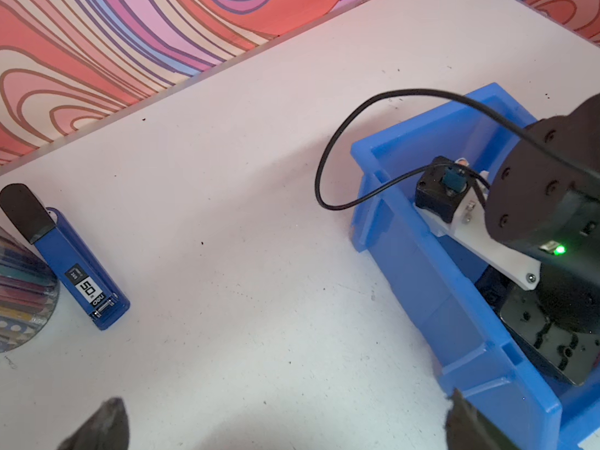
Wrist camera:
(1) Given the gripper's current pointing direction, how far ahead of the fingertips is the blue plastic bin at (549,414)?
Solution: 70 mm
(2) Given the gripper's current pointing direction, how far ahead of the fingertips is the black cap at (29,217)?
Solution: 234 mm
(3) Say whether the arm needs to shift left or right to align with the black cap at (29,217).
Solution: Left
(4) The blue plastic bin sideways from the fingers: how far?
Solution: Right by 146 mm
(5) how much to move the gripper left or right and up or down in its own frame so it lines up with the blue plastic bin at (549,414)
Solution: Right by 146 mm, down by 96 mm
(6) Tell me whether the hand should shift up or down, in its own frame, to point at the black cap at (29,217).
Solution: Down
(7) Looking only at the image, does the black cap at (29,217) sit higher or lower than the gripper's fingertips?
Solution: Higher
